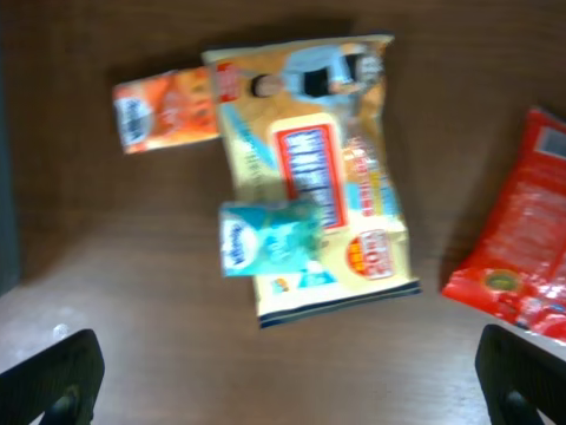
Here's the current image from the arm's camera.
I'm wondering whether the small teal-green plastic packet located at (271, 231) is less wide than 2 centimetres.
Nope
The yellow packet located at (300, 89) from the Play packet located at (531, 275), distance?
Roughly 23.7 centimetres
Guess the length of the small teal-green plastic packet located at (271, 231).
Roughly 7.2 centimetres
